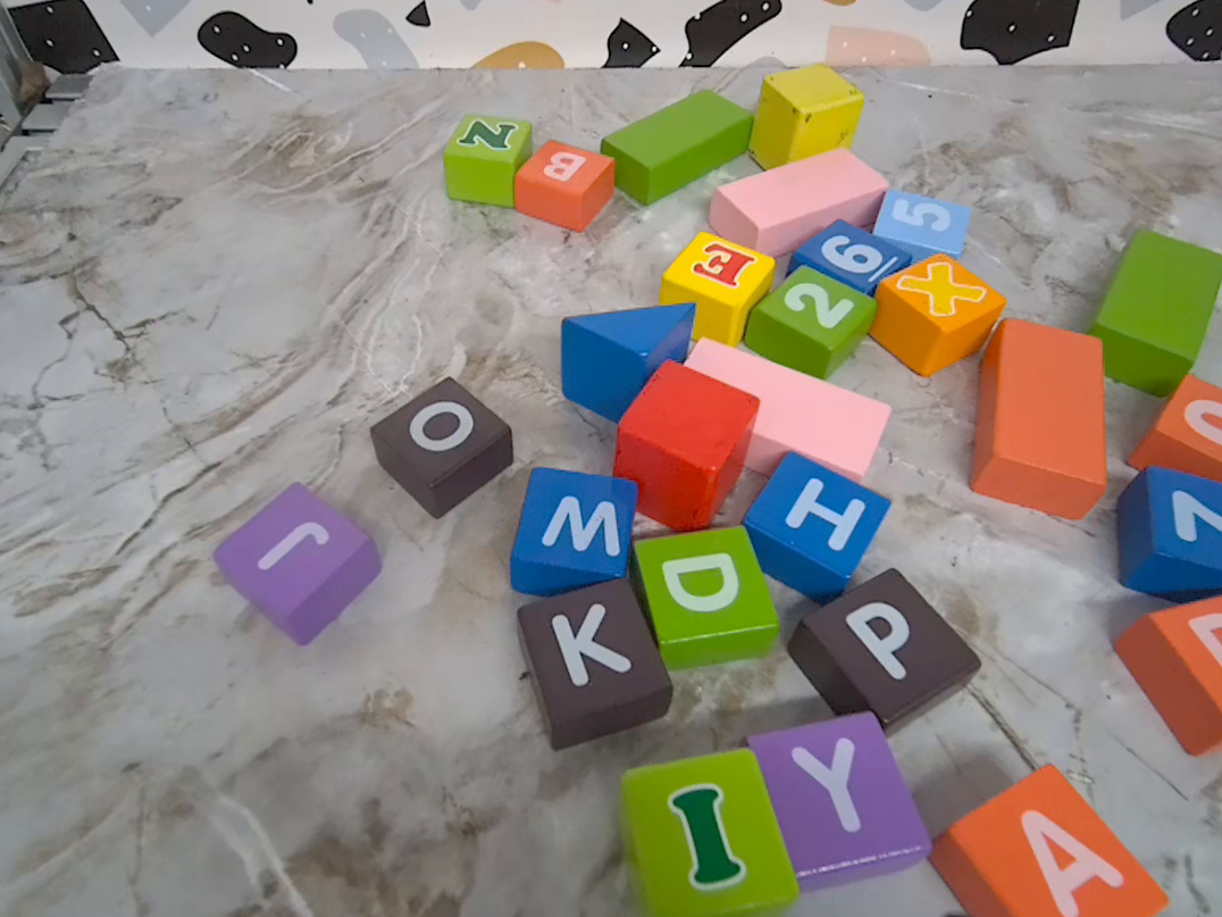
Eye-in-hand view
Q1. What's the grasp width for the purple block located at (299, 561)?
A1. About 3.3 centimeters

